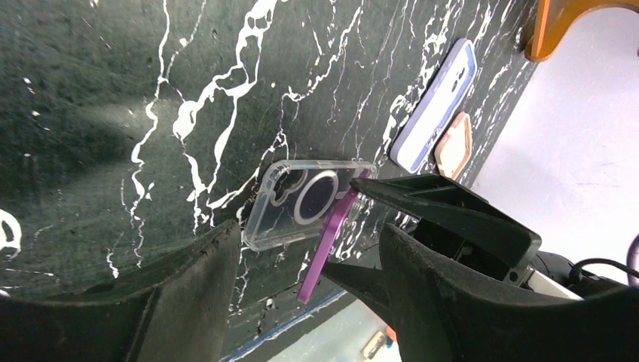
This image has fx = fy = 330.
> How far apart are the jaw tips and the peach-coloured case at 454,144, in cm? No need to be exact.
42 cm
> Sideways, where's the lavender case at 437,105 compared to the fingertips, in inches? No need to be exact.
6 in to the right
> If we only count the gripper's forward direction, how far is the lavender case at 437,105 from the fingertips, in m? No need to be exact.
0.23 m
